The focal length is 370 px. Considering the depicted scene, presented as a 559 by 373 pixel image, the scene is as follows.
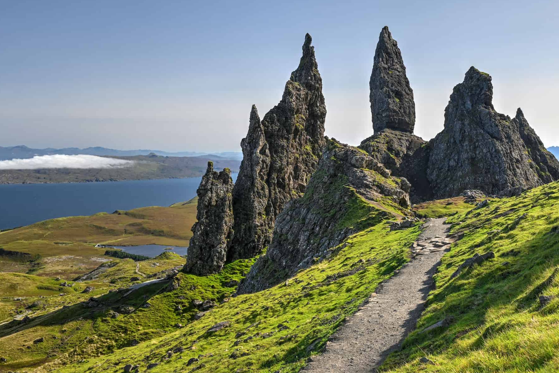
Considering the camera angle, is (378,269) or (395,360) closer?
(395,360)

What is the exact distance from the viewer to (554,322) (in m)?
13.3

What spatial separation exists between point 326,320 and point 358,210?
4861 cm

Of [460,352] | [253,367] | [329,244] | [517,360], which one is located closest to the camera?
[517,360]

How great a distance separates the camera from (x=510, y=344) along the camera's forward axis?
13.1 meters

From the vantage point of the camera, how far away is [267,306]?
49054 millimetres

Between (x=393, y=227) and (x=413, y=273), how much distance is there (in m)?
30.4

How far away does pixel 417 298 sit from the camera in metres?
30.6

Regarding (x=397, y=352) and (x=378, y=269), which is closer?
(x=397, y=352)

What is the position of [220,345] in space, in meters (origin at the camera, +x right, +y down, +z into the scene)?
(-6.71, 17.96, 42.12)

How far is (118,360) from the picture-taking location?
6680 cm

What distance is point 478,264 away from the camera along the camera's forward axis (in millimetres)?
27978

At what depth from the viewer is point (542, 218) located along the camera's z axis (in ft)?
119

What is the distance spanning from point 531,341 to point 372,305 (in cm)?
1932

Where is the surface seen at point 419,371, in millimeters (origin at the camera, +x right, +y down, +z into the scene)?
(5901, 7874, 16239)

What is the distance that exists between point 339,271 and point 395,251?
7.77 metres

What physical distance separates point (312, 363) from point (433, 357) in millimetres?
8639

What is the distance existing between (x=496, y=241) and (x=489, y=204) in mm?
43182

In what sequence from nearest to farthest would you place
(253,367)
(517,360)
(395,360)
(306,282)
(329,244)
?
(517,360), (395,360), (253,367), (306,282), (329,244)

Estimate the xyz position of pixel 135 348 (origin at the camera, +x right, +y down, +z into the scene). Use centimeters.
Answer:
(-3006, 3389, 7698)

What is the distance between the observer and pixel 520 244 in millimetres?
29438

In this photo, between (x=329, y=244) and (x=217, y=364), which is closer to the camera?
(x=217, y=364)

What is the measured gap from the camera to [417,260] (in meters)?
42.1
